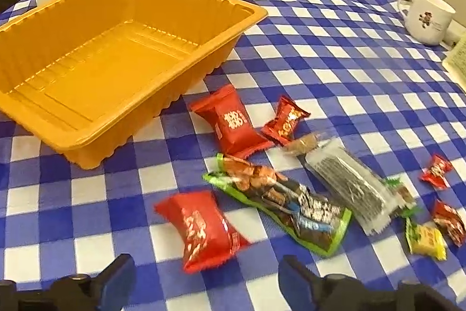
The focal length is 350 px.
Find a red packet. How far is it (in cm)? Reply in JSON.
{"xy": [203, 231], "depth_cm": 21.0}
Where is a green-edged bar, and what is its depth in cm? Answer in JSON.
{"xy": [281, 203], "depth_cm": 24.5}
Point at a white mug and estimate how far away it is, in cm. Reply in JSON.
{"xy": [427, 16], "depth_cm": 46.4}
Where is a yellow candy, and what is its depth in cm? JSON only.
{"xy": [427, 240], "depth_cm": 24.1}
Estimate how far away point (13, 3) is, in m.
2.042
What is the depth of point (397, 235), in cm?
25.6
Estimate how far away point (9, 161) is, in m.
0.262
